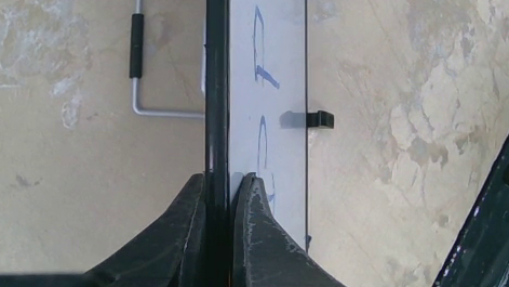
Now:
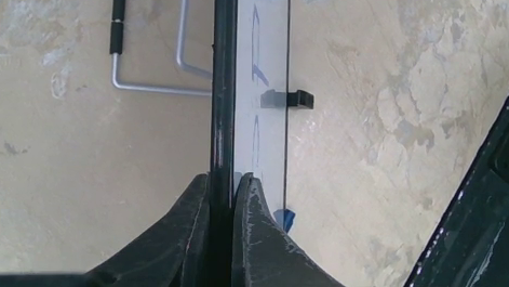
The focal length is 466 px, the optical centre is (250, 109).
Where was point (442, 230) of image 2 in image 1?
[459, 247]
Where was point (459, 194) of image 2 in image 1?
[475, 210]
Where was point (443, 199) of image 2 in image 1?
[459, 216]
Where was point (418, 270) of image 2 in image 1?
out of view
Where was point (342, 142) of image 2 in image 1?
[355, 162]
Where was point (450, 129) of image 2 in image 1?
[463, 145]
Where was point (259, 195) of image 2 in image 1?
on the gripper
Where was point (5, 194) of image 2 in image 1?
[18, 227]
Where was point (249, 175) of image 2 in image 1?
on the gripper
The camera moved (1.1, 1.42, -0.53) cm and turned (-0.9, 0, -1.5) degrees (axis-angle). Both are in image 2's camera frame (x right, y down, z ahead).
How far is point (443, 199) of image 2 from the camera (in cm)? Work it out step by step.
Same point in image 1: (459, 216)
Lens distortion: small
With the camera's turn undone = (459, 216) rotated by (0.9, 0, 1.5) degrees = (455, 214)
Disparity in y = 214 - 199 = 15 px
Pixels from centre = 214 - 109 = 105 px
Depth = (focal length · move down - pixels from centre · move ahead) / disparity = (466 · 1.42 - 105 · (-0.53)) / 15 = (661.72 - (-55.65)) / 15 = 717.37 / 15 = 47.8 cm
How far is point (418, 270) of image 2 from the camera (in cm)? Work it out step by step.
Same point in image 1: out of view, so can't triangulate
Depth ≈ 46.4 cm
